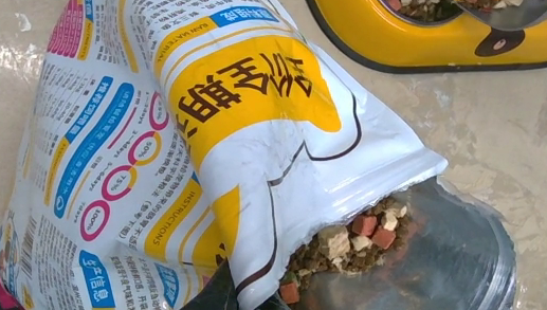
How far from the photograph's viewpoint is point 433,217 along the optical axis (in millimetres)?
192

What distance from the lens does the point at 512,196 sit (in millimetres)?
534

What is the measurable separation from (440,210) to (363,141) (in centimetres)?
5.2

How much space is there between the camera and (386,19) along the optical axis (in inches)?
16.46

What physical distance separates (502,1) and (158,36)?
1.106 feet

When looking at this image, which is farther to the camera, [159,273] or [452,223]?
[452,223]

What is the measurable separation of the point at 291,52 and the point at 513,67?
43.4 cm

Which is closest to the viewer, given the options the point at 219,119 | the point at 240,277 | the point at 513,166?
the point at 240,277

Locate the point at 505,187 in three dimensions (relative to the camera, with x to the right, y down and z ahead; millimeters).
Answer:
(271, 39, 529)

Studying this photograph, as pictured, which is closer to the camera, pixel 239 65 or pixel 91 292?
pixel 239 65

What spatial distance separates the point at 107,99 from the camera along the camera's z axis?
20.5cm

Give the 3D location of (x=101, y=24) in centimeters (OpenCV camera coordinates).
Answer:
(-8.1, -6.1, 21.8)

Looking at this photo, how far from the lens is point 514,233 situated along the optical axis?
1.765ft

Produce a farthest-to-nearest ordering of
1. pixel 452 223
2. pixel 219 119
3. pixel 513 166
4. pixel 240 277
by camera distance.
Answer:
pixel 513 166, pixel 452 223, pixel 219 119, pixel 240 277

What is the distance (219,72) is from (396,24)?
12.24 inches

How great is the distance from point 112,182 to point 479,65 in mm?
435

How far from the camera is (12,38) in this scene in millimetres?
363

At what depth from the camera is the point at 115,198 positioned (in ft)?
0.604

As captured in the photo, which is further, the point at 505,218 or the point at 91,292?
the point at 505,218

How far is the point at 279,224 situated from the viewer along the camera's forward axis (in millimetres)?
127

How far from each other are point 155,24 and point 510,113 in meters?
0.471

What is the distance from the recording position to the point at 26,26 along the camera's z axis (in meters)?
0.366

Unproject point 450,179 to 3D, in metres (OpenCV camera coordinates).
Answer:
(0.196, 0.028, 0.504)
